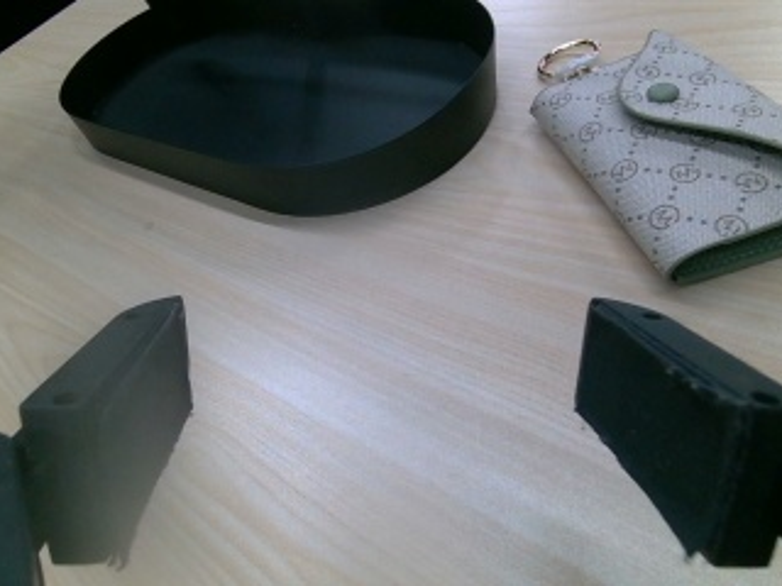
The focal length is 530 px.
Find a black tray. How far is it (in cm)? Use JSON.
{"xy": [304, 103], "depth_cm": 30.3}
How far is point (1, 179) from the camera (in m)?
0.36
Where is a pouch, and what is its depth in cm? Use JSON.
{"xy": [724, 184], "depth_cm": 16.8}
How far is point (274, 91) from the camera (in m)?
0.32
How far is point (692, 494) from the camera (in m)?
0.07
